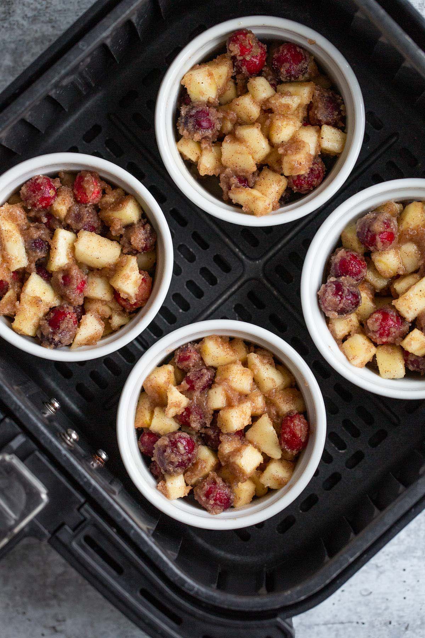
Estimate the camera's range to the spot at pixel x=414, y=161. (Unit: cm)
38.9
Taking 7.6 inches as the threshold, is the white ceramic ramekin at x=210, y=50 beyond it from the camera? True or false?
True
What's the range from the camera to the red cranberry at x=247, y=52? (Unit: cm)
36.1
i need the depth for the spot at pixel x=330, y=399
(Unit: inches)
15.4
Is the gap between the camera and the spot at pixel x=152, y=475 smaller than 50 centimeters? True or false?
True
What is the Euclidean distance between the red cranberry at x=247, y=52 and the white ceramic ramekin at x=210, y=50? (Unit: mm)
17
